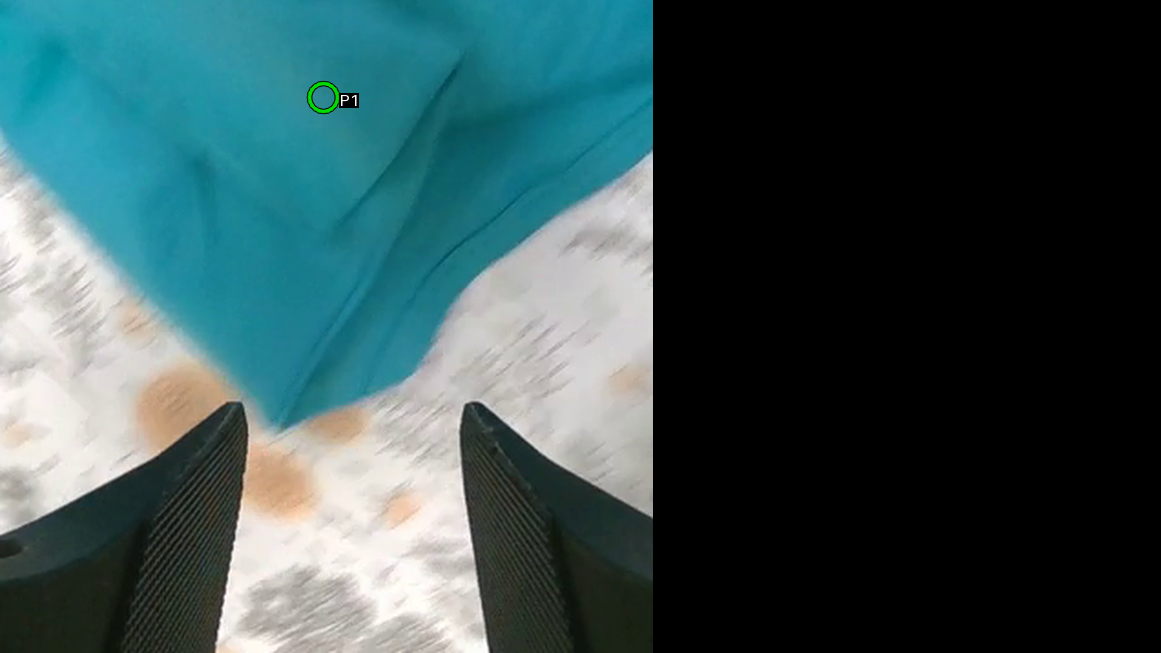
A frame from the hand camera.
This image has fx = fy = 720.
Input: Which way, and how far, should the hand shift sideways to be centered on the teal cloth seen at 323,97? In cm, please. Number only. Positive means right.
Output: -0.9
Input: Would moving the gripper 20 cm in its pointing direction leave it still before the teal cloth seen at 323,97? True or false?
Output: false
